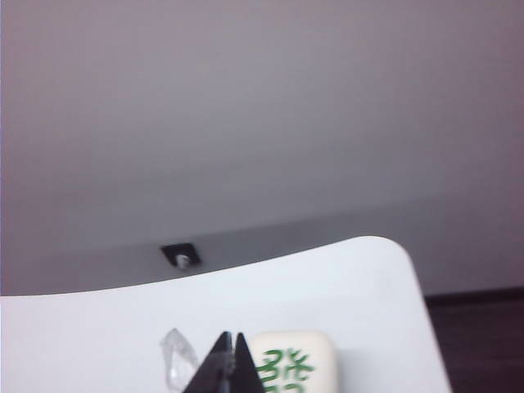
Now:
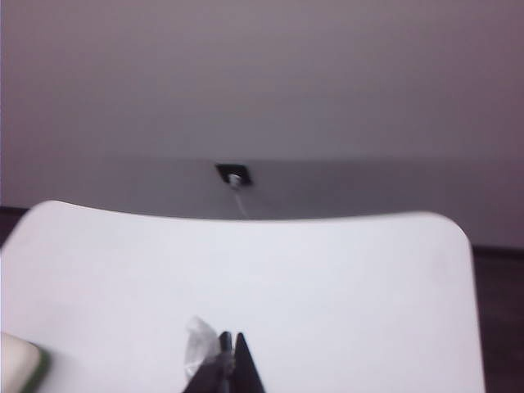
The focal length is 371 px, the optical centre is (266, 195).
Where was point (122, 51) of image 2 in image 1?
[50, 140]
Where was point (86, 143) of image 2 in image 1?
[19, 246]
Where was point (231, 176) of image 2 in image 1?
[178, 257]
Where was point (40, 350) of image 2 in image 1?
out of view
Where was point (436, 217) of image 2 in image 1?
[373, 238]
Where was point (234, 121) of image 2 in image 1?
[173, 196]
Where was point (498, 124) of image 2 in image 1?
[418, 160]
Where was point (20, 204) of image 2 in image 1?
out of view
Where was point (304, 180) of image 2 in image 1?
[254, 249]
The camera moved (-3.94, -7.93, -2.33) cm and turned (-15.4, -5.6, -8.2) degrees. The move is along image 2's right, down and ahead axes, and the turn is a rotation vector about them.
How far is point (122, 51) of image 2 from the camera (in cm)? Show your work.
In image 1: (50, 140)
Lens distortion: small
With the camera's turn undone = (50, 140) rotated by (15.4, 5.6, 8.2) degrees = (97, 7)
Disparity in y = 7 − 51 = -44 px
Pixels from centre = 7 − 195 = -188 px
Depth = (focal length × move down − pixels from centre × move ahead) ÷ disparity = (371 × (-7.93) − (-188) × (-2.33)) ÷ (-44) = (-2942.03 − 438.04) ÷ (-44) = -3380.07 ÷ (-44) = 76.8 cm
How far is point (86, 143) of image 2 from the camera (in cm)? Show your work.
In image 1: (19, 246)
Lens distortion: small
With the camera's turn undone = (19, 246) rotated by (15.4, 5.6, 8.2) degrees = (68, 114)
Disparity in y = 114 − 143 = -29 px
Pixels from centre = 114 − 195 = -81 px
Depth = (focal length × move down − pixels from centre × move ahead) ÷ disparity = (371 × (-7.93) − (-81) × (-2.33)) ÷ (-29) = (-2942.03 − 188.73) ÷ (-29) = -3130.76 ÷ (-29) = 108.0 cm
